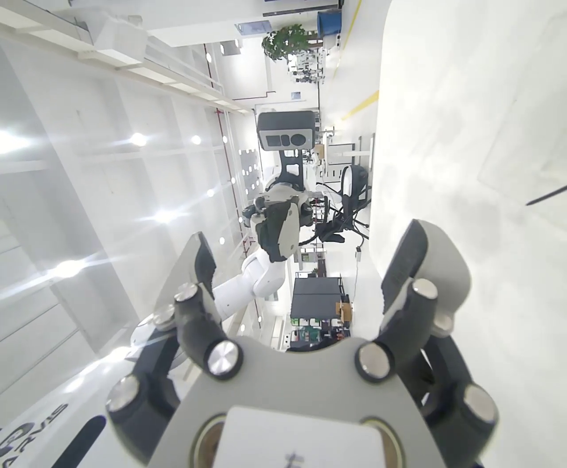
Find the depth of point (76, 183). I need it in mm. 3413mm
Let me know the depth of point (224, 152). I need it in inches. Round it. 277in
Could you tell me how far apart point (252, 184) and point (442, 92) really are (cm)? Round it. 753cm
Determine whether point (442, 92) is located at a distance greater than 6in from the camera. yes
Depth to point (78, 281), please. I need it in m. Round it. 3.56m
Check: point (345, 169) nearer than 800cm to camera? yes
